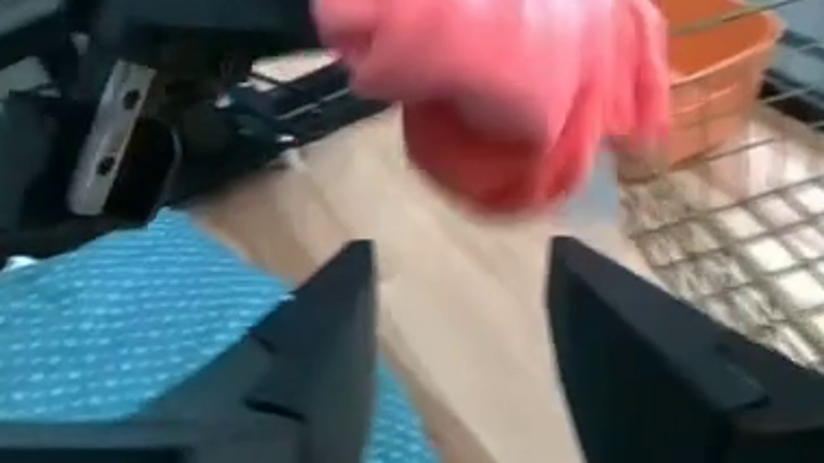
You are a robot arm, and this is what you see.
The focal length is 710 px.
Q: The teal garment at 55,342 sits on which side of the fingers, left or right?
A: left
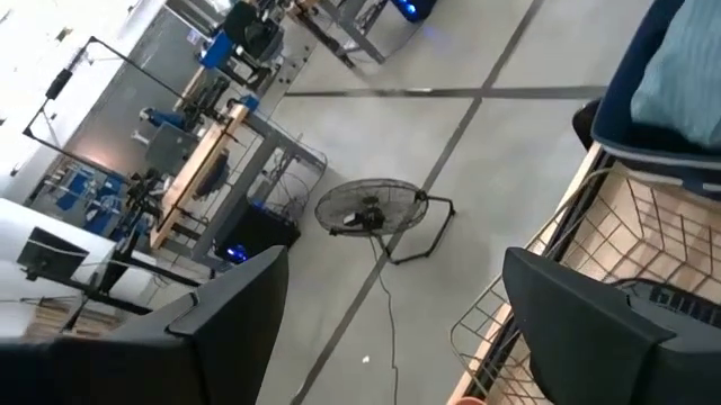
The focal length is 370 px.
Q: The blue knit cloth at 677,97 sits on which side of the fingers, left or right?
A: right
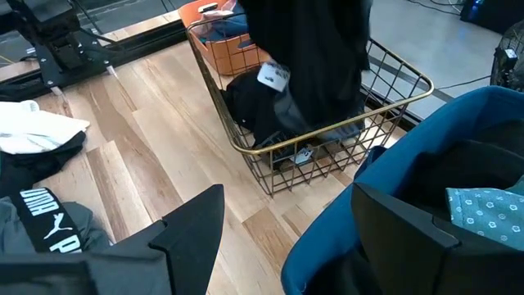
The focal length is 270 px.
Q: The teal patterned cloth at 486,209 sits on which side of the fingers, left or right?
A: right
